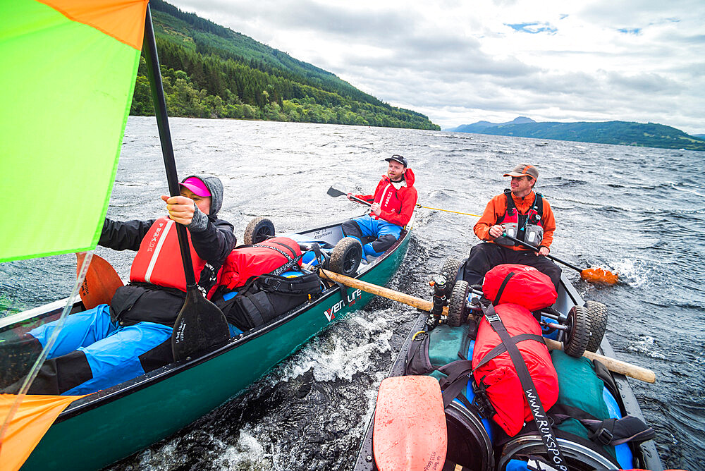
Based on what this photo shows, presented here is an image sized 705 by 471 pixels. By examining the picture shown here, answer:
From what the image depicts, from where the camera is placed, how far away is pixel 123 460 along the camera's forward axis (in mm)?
2797

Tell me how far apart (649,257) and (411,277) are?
725cm

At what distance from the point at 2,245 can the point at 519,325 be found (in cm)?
312

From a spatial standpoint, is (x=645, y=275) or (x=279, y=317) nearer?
(x=279, y=317)

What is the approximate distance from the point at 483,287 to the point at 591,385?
3.96ft

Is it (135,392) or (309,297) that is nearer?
(135,392)

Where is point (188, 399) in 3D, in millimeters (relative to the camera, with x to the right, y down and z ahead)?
(-1528, 1528, 2998)

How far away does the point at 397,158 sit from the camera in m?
6.75

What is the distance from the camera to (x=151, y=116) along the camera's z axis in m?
43.0

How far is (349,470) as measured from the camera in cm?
308

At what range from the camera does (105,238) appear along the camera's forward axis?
324 centimetres

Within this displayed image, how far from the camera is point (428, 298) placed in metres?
6.19

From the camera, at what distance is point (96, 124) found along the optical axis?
1.17 m

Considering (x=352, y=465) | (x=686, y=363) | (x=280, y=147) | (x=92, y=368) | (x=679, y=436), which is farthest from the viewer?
(x=280, y=147)

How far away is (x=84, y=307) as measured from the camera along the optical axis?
10.6 feet

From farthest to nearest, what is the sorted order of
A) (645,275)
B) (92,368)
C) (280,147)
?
(280,147)
(645,275)
(92,368)

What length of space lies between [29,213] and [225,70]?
8145 cm

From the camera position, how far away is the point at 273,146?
2744cm

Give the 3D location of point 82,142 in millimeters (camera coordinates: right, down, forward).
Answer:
(-964, -331, 1149)

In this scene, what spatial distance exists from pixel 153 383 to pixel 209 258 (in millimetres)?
1088

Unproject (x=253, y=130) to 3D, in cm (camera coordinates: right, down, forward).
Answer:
(-1281, -1363, 4159)

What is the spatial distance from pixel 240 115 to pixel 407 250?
206ft

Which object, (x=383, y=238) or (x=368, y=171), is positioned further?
(x=368, y=171)
